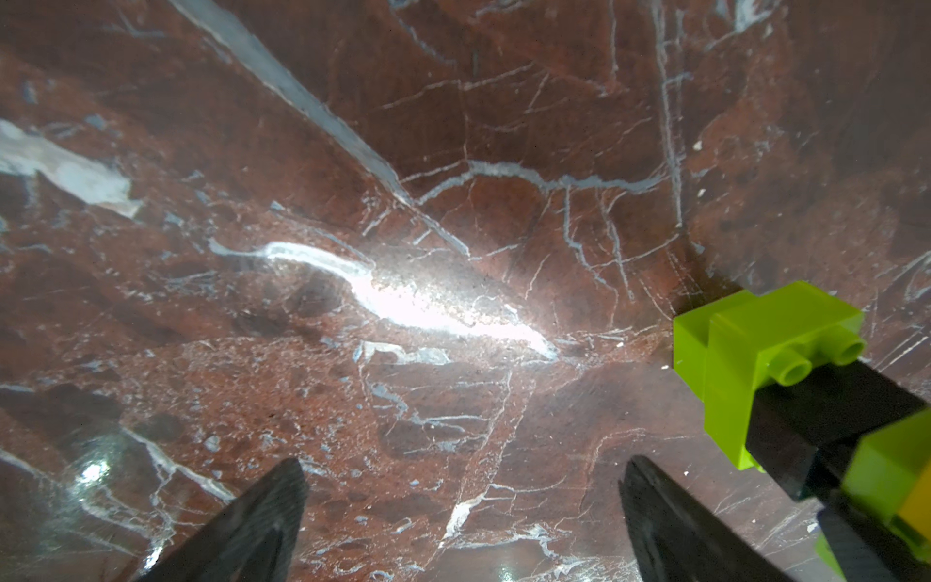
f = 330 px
The lime-green lego brick seen at [690, 326] — how far ahead of the fingertips along the approach axis? Answer in mm. Number only. -> 49
you need to point at the lime-green lego brick seen at [690, 326] - up or down in your camera picture? -> up
Which way should the end effector shift to line up with the lime-green lego brick seen at [690, 326], left or right? -> right
